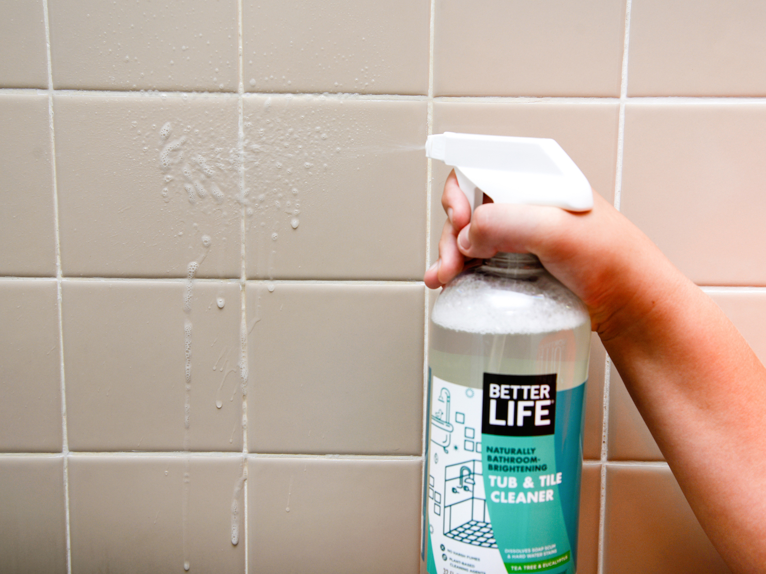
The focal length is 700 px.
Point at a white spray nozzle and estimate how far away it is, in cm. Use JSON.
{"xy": [513, 170], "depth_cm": 34.0}
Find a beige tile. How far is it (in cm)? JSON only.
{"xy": [533, 122], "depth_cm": 42.4}
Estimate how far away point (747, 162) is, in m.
0.425
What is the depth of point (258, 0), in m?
0.420
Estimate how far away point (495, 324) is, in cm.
34.9
